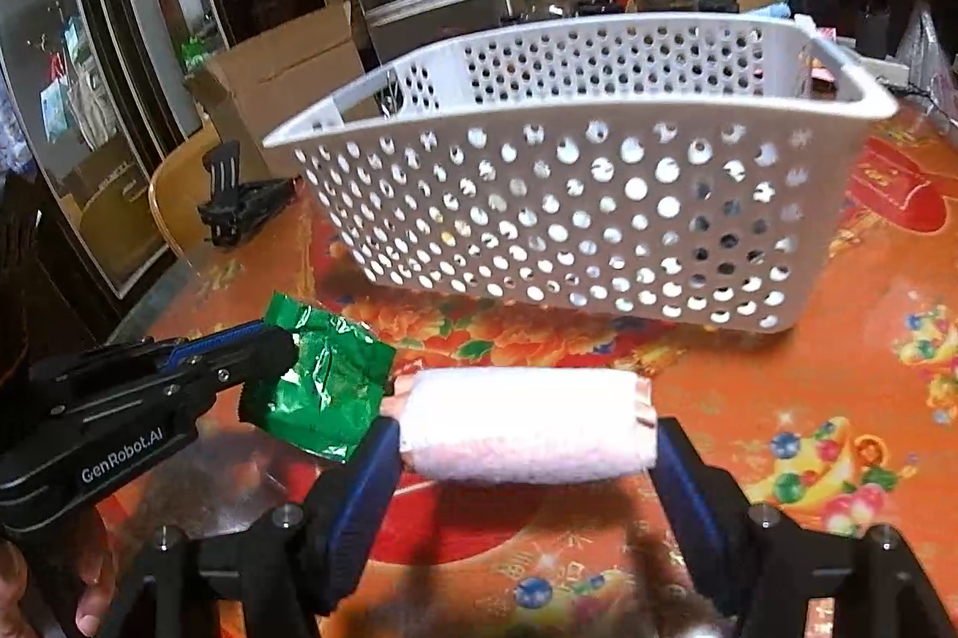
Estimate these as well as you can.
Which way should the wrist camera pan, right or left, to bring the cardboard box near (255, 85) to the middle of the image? Left.
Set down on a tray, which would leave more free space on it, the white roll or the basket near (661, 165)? The white roll.
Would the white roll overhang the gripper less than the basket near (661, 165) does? Yes.
